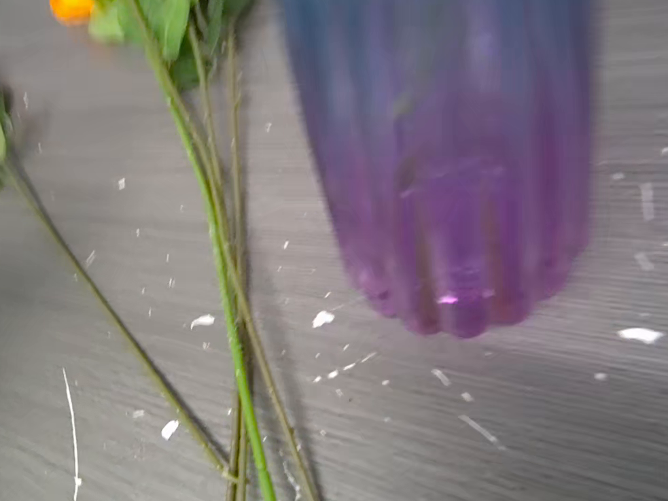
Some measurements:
[INFO] pixel (x=30, y=83) or pixel (x=213, y=272) in front: Pixel (x=213, y=272)
[INFO] line length pixel (x=240, y=474) to pixel (x=30, y=83): 412 millimetres
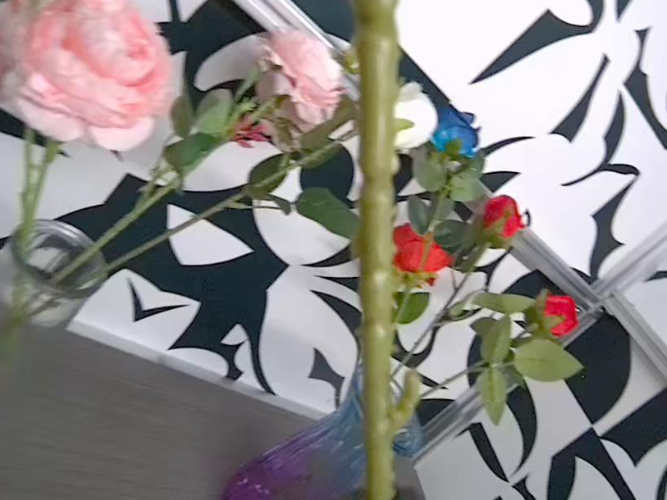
[INFO] pixel (x=127, y=442) or pixel (x=401, y=353) in front: Pixel (x=127, y=442)
[INFO] line length pixel (x=513, y=437) to pixel (x=592, y=287): 277 millimetres
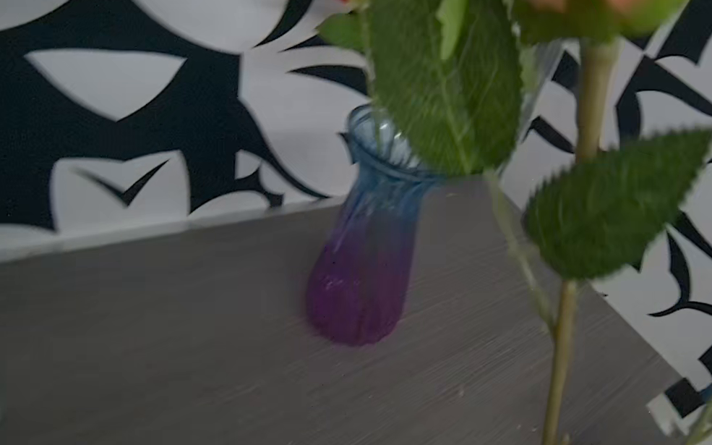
[INFO] pixel (x=705, y=366) or pixel (x=1, y=397) in front: Pixel (x=1, y=397)
[INFO] line length pixel (x=349, y=313) to pixel (x=1, y=397): 274 millimetres
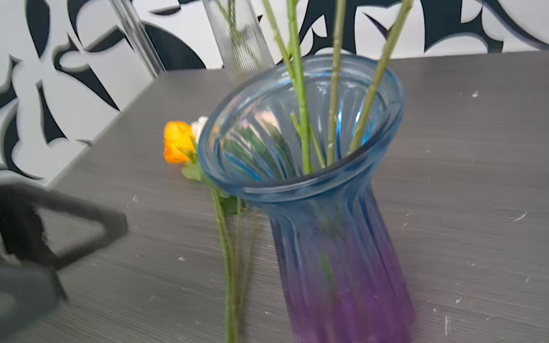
[INFO] pixel (x=284, y=100) or pixel (x=98, y=29) in front: Pixel (x=284, y=100)
[INFO] line length pixel (x=98, y=29) to pixel (x=382, y=243): 855 millimetres
